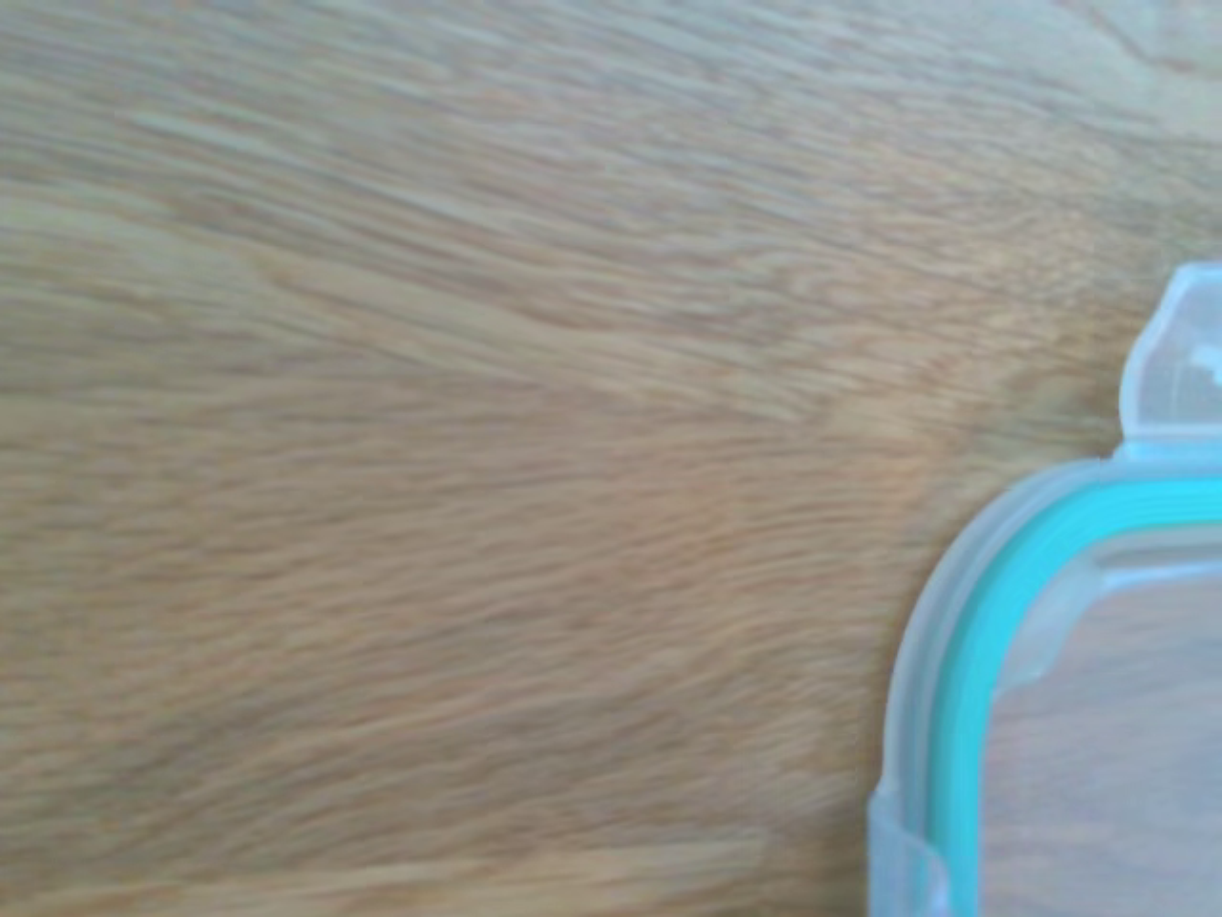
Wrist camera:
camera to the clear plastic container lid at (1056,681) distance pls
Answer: Roughly 16.1 cm
